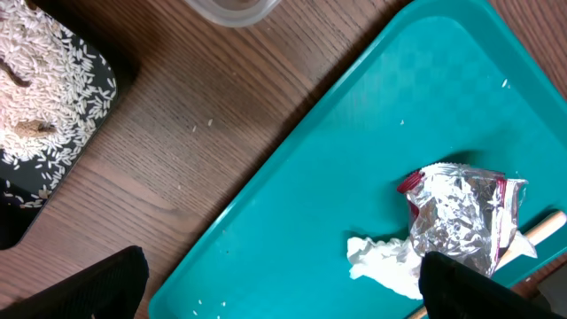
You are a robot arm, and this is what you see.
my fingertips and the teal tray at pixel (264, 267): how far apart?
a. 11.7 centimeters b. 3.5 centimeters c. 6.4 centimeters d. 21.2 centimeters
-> d
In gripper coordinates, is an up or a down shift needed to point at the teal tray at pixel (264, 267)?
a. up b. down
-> b
